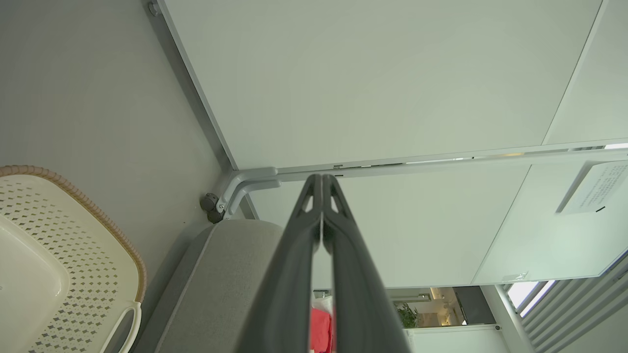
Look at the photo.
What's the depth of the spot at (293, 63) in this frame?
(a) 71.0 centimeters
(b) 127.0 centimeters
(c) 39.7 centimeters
a
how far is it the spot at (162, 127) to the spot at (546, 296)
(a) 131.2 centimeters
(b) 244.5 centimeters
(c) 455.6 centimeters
c
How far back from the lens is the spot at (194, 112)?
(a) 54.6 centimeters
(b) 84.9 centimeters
b
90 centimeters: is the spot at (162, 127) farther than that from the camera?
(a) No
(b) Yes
a
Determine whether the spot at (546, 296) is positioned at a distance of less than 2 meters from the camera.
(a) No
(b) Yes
a
